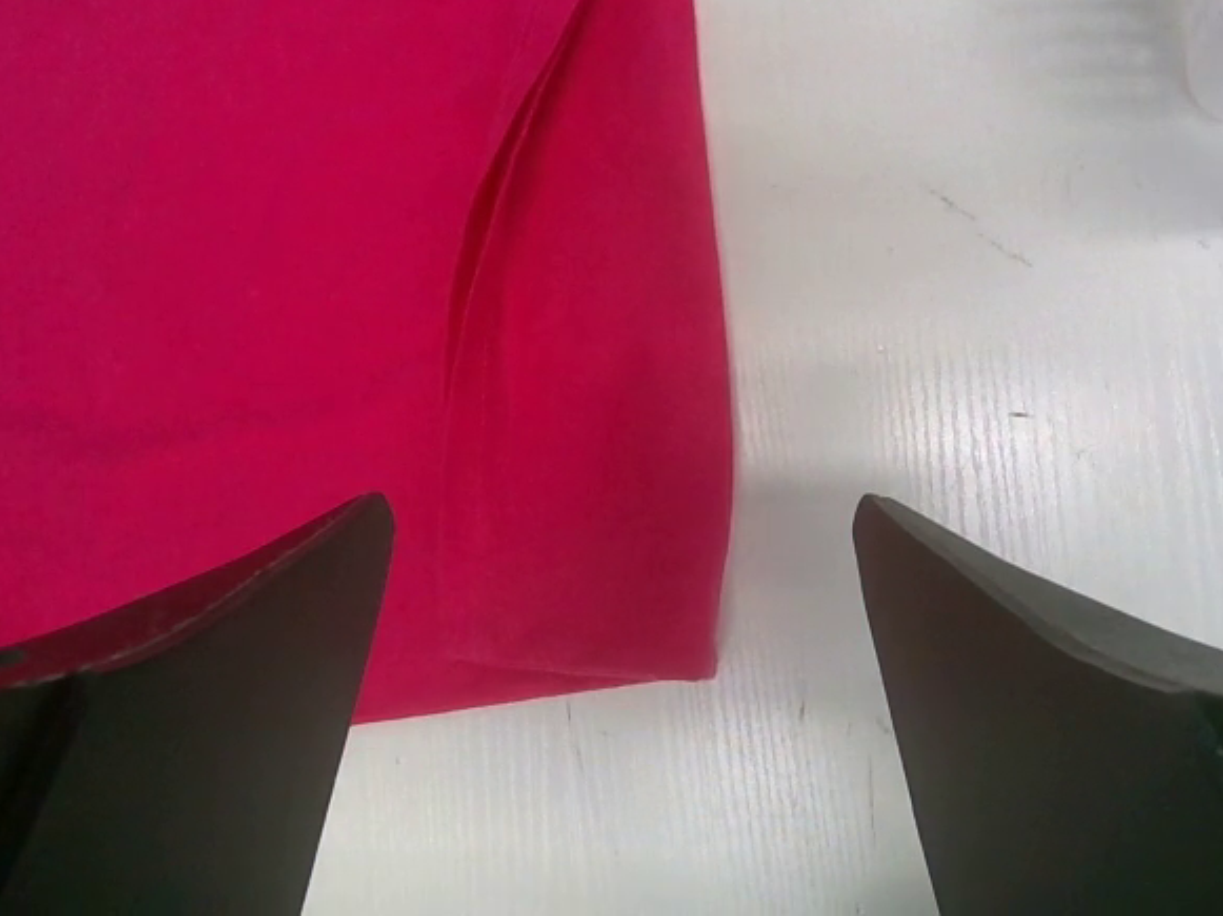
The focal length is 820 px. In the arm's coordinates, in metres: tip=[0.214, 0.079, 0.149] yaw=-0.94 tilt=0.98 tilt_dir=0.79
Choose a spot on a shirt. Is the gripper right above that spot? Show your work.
Shirt: at (611, 369)
Spot straight below the gripper: (714, 501)
Offset right in the image ≈ -0.036 m
Offset up in the image ≈ 0.046 m
Image right, in the arm's axes = (cos(yaw), sin(yaw)) = (cos(-0.94), sin(-0.94)) = (0.590, -0.808)
Image up, in the arm's axes = (-sin(yaw), cos(yaw)) = (0.808, 0.590)
Move = offset right × image right + offset up × image up = -0.036 × (0.590, -0.808) + 0.046 × (0.808, 0.590) = (0.016, 0.056) m
Goal = tip + move = (0.214, 0.079) + (0.016, 0.056) = (0.230, 0.135) m
Length of the move = √(0.016² + 0.056²) = 0.058 m
Lined up (within 0.02 m)? 0.058 ≥ 0.02, so no
